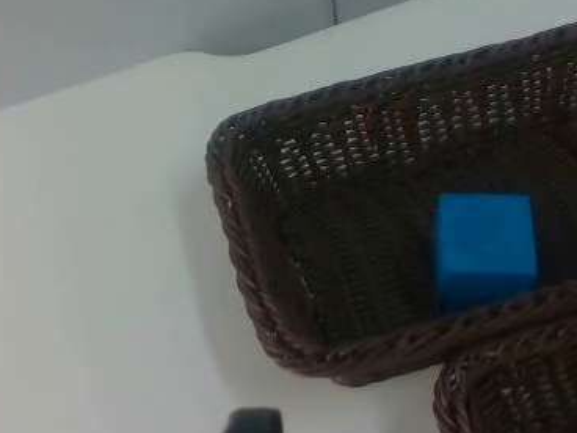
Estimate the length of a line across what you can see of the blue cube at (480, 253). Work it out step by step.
Actual size ≈ 5.1 cm
Edges: (436, 253), (535, 253)
Apparent size = 535 - 436 = 99 px
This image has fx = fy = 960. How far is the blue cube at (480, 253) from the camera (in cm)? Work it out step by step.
Distance = focal length × actual size / apparent size = 960 × 5.1 / 99 = 49.5 cm
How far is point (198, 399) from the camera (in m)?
0.536
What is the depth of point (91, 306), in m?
0.583
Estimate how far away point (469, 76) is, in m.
0.598
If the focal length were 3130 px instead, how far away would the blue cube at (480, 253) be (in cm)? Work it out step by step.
Distance = focal length × actual size / apparent size = 3130 × 5.1 / 99 = 161.2 cm
